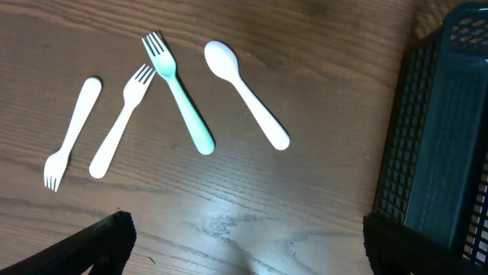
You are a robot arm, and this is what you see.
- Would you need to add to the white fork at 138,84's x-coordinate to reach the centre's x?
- Yes.
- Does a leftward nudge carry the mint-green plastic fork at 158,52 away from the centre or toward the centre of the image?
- Away from the centre.
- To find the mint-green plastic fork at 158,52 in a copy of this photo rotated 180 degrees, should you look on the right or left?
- Right.
